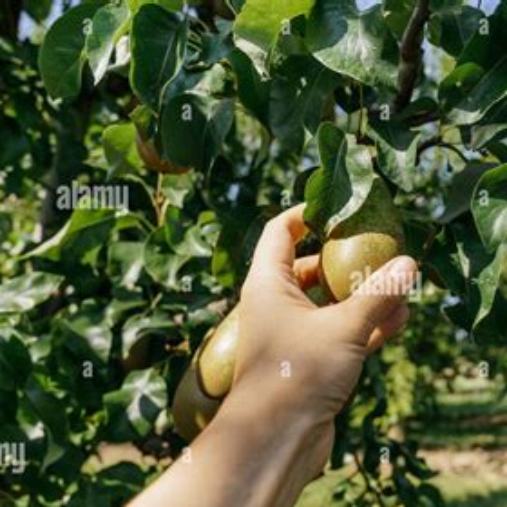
Input: Tell me the distance from the viewpoint to the unripe pear @ (361, 243).
Output: Approximately 37.9 in.
